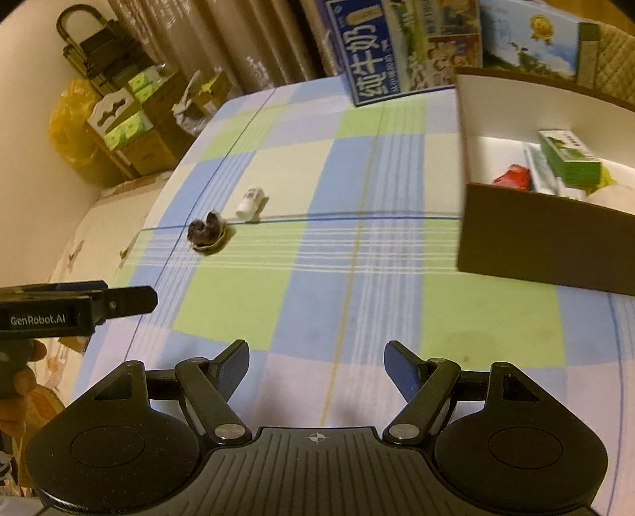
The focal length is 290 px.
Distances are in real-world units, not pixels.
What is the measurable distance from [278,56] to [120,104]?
89.0 cm

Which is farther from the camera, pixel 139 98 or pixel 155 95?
pixel 139 98

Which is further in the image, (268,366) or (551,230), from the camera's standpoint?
(268,366)

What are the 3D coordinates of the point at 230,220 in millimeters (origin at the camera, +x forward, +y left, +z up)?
(424, 126, 82)

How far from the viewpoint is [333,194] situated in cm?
38.6

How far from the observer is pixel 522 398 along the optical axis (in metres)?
0.066

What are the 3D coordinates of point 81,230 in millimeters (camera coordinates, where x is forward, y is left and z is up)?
(1277, 1306, 256)

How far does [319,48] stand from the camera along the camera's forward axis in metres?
1.204

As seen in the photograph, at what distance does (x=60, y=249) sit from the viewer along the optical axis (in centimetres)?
122.8

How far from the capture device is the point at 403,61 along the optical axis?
409 millimetres

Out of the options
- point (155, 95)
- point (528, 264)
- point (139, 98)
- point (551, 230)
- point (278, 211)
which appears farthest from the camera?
point (139, 98)

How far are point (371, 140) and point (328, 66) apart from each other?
124.7 cm

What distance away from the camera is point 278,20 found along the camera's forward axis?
1.084 meters

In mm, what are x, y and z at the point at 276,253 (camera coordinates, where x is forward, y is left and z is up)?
(362, 48, 27)

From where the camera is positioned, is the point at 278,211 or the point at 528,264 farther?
the point at 278,211

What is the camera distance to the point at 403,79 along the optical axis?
1.448 feet

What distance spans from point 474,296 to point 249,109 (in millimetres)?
635

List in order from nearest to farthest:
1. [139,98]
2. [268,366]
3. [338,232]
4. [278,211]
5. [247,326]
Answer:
1. [268,366]
2. [247,326]
3. [338,232]
4. [278,211]
5. [139,98]

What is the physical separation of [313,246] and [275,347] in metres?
0.128

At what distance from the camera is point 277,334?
0.991 feet

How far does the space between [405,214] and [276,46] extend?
1.466m

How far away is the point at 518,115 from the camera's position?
30.1cm

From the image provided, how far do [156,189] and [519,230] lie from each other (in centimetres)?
132.4
